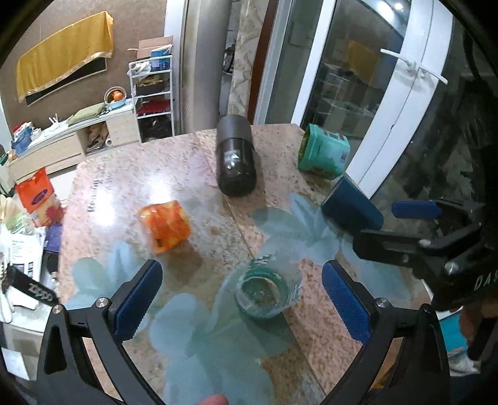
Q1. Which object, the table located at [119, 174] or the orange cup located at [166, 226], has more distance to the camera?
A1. the table

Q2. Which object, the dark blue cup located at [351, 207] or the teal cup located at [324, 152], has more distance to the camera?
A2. the teal cup

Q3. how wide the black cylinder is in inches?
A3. ~2.6 in

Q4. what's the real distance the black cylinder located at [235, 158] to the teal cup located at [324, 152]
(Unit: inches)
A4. ~7.3 in

